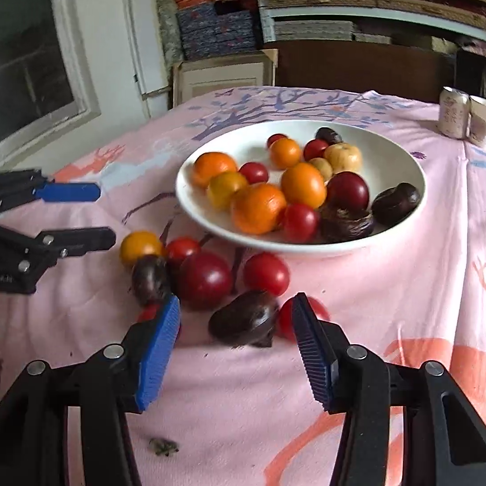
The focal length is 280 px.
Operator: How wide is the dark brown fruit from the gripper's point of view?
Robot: 3.5 cm
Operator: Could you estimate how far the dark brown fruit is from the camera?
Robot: 14.4 cm
